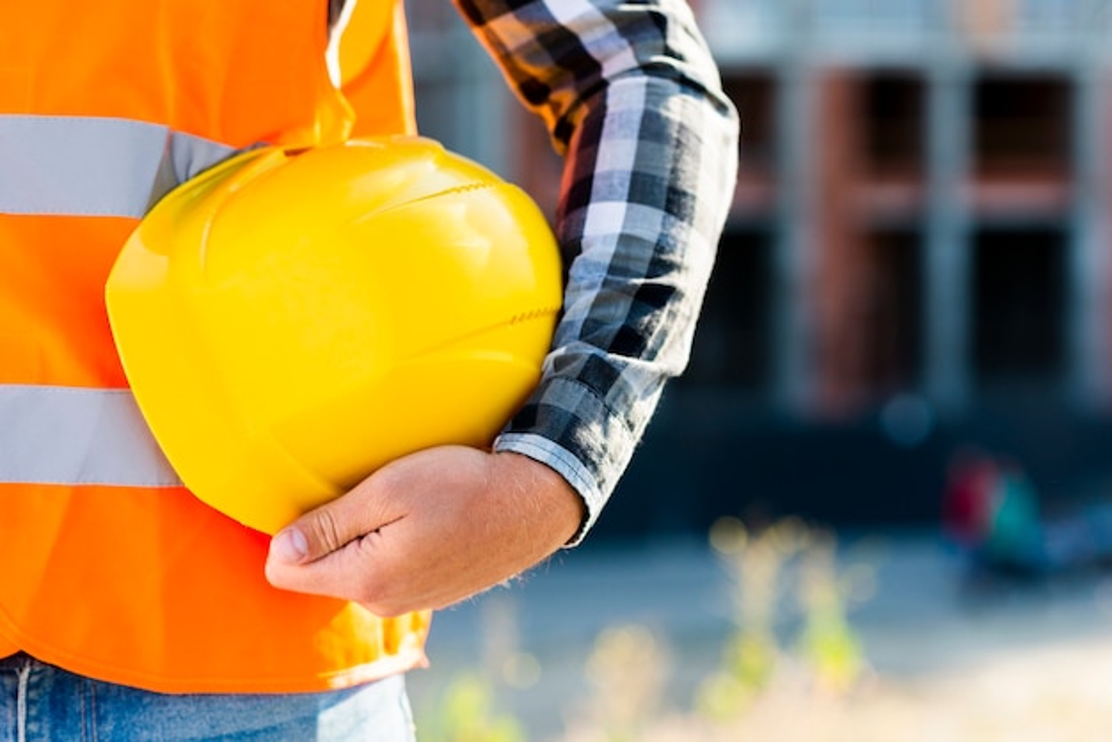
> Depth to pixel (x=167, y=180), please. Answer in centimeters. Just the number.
142.3
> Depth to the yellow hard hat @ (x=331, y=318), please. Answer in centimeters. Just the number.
134.7
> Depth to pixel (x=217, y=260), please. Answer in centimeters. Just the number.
135.6
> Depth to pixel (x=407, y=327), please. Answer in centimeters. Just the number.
135.7
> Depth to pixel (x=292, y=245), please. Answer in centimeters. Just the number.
135.3
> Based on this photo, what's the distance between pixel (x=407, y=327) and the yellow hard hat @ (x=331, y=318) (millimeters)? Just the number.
41
